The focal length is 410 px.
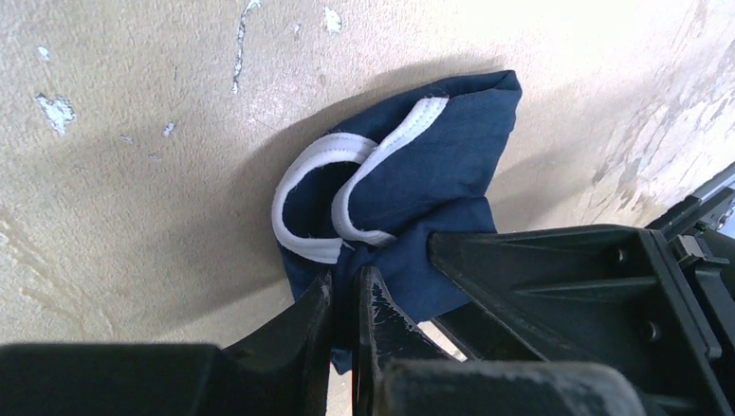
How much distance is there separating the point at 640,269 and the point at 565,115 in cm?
9.1

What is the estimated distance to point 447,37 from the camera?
14.0cm

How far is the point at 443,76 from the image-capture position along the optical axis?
0.147 metres

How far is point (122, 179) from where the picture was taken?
0.104m

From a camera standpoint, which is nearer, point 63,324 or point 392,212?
point 63,324

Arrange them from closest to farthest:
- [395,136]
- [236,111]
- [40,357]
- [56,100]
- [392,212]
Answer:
[40,357], [56,100], [236,111], [395,136], [392,212]

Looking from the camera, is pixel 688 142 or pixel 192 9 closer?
pixel 192 9

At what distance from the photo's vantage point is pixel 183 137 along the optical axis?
0.354 ft

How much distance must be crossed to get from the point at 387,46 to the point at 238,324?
0.359ft

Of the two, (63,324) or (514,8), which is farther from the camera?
(514,8)

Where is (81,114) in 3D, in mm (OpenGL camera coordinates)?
(-65, 21, -93)

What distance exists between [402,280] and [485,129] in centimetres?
6.6

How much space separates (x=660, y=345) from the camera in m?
0.131

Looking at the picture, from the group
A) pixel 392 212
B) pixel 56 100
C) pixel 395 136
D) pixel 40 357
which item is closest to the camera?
pixel 40 357

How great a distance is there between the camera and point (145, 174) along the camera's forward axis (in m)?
0.107

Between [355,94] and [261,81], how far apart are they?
0.031 meters

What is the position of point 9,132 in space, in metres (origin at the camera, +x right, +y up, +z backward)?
(-0.076, 0.016, -0.088)

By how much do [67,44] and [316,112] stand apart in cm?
6.2

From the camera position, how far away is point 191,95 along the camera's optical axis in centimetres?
10.4

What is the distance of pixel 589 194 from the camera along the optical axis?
0.265 m

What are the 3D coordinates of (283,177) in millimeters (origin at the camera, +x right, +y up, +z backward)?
(-26, 10, -128)

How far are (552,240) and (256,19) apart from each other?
0.426ft

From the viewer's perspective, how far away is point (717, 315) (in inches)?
5.21
